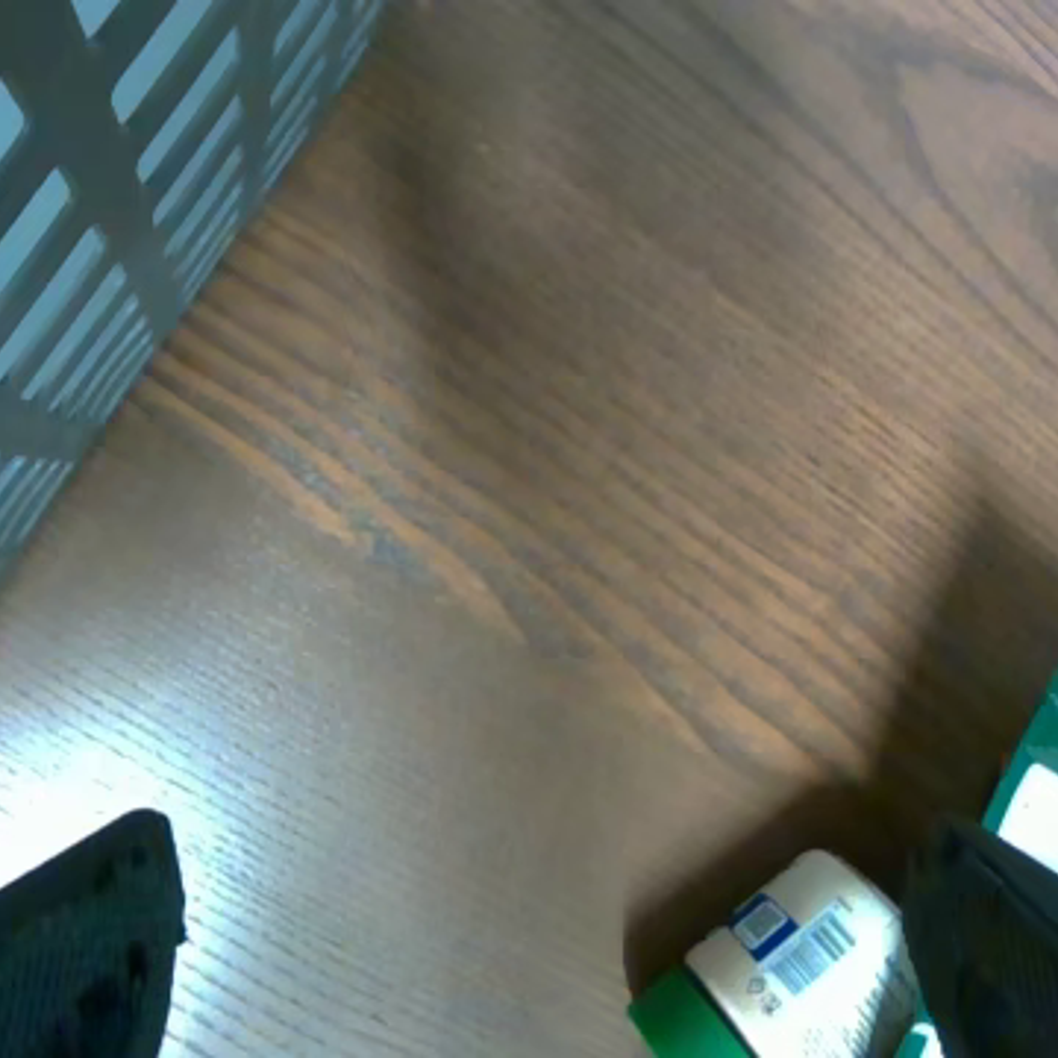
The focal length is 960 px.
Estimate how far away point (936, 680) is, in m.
0.352
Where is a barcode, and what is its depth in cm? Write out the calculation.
Location: (818, 944)
Endpoints: (780, 980), (839, 927)
Size in the image = sqrt((839 - 780)^2 + (980 - 927)^2) = 79 px
Actual size ≈ 2.3 cm
Distance = focal length * actual size / size in the image = 960 * 2.3 / 79 = 27.9 cm
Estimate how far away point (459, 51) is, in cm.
31.6
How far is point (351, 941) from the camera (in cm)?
30.2
